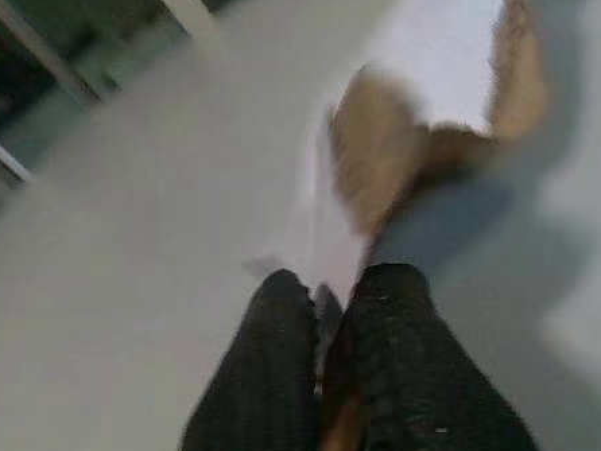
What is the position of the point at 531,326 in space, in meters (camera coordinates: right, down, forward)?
(0.049, 0.022, 0.117)

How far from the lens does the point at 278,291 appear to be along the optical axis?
0.293 ft

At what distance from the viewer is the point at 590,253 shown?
12.2 centimetres

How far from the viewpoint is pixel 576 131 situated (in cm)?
14.5

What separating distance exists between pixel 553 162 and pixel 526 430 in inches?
3.85

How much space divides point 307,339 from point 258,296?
0.051 feet

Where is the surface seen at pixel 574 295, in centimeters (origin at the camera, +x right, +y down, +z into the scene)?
(5.8, 1.5, 11.7)

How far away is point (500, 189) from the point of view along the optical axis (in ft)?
0.48

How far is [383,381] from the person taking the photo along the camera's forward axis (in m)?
0.07

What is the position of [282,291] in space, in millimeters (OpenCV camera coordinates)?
(-3, 11, 89)

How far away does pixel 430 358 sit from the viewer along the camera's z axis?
2.56 inches

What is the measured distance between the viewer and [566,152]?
143mm

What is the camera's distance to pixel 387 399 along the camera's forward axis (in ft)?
0.21

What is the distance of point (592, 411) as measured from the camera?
0.10m

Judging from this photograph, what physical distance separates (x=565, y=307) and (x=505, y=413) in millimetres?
63
